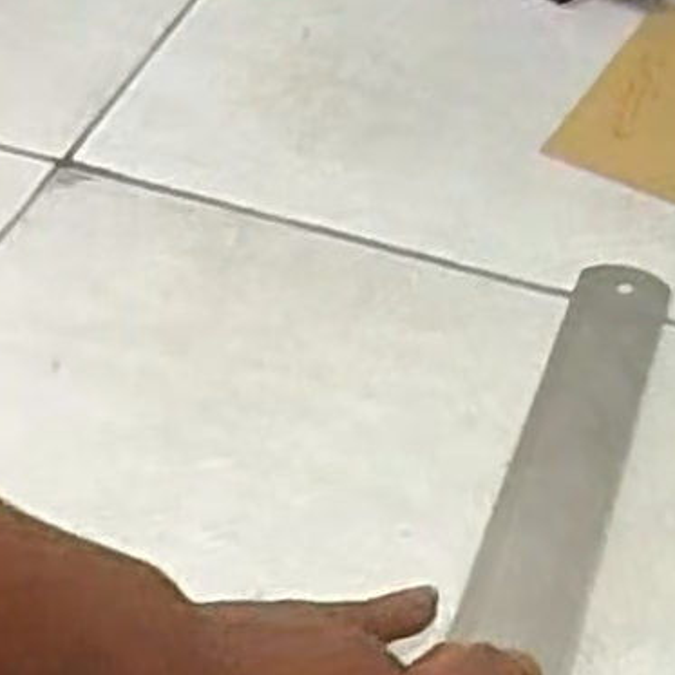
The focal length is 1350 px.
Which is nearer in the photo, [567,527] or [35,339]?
[567,527]

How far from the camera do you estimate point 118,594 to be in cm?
31.9

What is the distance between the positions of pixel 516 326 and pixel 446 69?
18.2cm

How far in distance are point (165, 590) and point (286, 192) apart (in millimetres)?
317

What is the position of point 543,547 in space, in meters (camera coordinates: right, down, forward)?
(0.072, 0.073, 0.476)

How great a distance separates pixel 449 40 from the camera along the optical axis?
69.5 cm

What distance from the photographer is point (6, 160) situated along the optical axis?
645mm

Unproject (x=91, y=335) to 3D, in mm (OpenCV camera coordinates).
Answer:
(-101, -1, 562)

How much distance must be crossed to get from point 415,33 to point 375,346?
0.227 meters

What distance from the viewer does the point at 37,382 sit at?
0.550 m

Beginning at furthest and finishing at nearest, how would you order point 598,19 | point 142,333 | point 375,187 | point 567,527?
point 598,19, point 375,187, point 142,333, point 567,527

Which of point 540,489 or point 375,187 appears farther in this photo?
point 375,187

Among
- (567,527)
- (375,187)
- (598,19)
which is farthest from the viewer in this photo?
(598,19)

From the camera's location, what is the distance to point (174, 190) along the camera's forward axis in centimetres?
62.2

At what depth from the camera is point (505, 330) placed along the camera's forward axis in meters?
0.553

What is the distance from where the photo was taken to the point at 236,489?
511mm

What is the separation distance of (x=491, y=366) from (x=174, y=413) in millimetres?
126

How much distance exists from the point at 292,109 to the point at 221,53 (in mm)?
59

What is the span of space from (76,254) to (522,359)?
0.203 m

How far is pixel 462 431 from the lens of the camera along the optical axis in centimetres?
51.5

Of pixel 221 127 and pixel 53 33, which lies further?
pixel 53 33

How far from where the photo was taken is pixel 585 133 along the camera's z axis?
24.94 inches

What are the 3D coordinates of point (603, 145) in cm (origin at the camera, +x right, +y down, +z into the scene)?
(12.5, -9.0, 62.9)
